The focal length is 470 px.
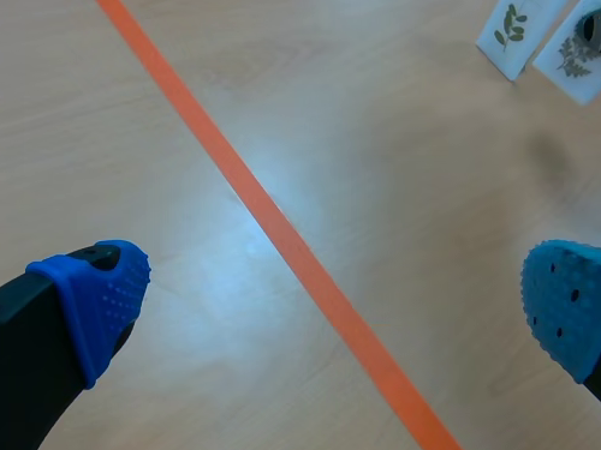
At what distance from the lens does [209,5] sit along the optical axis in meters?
0.454

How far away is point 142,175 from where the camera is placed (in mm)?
335

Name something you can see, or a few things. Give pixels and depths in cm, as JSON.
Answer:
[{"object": "small-leafed sprig", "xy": [509, 25], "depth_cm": 45.6}]

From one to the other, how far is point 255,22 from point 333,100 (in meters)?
0.118

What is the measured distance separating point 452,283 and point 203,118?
0.740ft

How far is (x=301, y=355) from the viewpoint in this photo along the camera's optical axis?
282 millimetres

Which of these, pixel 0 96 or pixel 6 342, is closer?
pixel 6 342

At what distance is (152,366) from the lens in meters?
0.265

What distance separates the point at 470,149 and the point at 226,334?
0.855ft

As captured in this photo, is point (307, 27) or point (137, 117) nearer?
point (137, 117)

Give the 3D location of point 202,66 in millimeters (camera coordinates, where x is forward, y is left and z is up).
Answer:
(406, 83, 135)

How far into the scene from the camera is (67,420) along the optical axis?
242 mm

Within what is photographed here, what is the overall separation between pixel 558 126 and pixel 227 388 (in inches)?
14.99

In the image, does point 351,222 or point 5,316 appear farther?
point 351,222

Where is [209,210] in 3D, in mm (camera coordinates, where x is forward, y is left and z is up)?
(328, 63, 10)

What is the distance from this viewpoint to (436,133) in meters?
0.409

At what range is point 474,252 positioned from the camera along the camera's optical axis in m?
0.346

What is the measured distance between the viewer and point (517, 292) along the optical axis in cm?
33.1
